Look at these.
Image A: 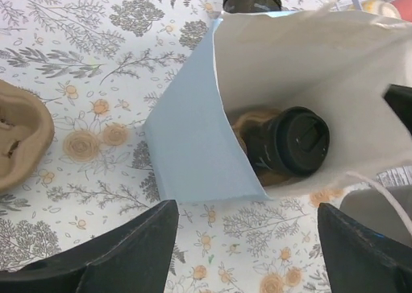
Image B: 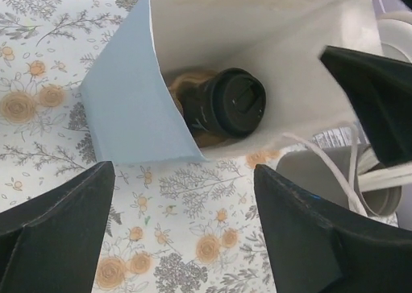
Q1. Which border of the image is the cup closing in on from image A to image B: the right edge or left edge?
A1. left edge

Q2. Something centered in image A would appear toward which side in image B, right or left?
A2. left

